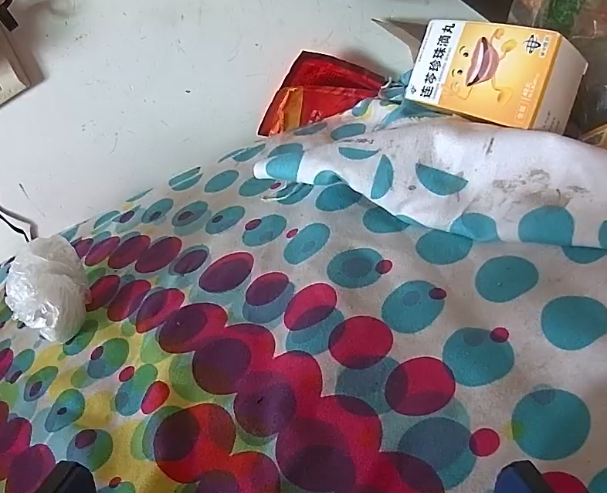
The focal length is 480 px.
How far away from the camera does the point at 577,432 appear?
0.372 ft

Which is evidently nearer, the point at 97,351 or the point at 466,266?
the point at 466,266

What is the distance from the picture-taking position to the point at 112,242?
0.30 m

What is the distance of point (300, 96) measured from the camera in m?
0.33

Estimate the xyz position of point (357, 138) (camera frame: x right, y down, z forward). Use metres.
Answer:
(0.026, -0.052, 0.224)

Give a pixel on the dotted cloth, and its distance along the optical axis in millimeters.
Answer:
(452, 361), 150 millimeters

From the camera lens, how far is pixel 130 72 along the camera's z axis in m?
0.30

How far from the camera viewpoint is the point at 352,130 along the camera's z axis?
12.39 inches

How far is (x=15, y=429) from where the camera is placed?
0.19 meters

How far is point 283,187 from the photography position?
0.28 m

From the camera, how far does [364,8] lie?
312 mm

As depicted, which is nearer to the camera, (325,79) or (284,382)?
(284,382)

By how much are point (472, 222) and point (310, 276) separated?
2.87 inches

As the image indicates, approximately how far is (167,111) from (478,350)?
0.888ft

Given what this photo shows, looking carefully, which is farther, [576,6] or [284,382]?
[576,6]

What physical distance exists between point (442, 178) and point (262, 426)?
0.13 m

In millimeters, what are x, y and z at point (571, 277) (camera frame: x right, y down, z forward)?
(96, 8, 151)

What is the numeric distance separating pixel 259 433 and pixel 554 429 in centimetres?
9.6
